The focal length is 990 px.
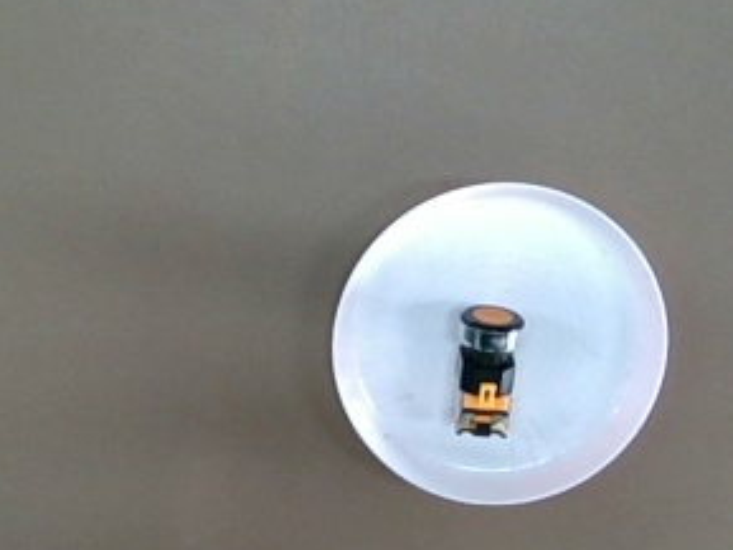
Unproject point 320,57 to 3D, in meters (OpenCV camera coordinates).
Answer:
(-0.025, -0.117, 0.536)

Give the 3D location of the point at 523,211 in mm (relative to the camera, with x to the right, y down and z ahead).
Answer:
(85, -34, 540)

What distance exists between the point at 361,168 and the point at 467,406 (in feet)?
0.470

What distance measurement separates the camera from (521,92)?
21.25 inches

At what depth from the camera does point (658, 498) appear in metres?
0.581

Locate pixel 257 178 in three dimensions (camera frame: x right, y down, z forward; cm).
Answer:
(-6.1, -5.3, 54.8)

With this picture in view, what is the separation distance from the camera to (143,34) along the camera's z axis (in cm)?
53.4

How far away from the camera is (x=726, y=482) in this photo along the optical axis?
0.580 m

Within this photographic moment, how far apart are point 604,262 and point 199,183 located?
22.8 cm

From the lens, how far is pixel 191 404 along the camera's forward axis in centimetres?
57.1

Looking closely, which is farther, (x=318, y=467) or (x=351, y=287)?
(x=318, y=467)

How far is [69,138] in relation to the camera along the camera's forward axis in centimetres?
54.3

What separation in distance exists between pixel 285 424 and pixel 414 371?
0.272ft

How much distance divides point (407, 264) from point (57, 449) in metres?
0.236

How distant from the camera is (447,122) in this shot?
0.543 metres

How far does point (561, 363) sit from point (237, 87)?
0.238 meters

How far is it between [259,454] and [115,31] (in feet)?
0.829

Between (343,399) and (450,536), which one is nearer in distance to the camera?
(343,399)

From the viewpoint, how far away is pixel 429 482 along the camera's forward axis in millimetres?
565

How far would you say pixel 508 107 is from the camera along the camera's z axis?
541mm
